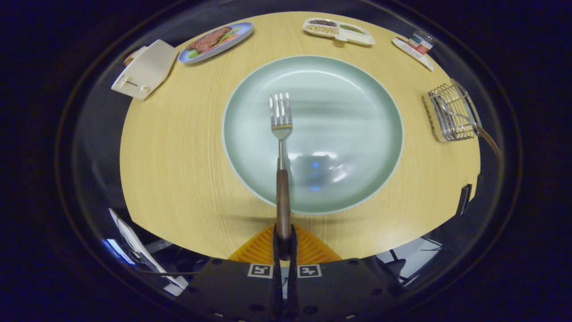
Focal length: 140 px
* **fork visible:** yes
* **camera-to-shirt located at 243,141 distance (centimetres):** not visible
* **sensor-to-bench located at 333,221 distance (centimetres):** bench not found
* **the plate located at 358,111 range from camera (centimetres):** 15.1
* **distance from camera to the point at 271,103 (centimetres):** 15.7
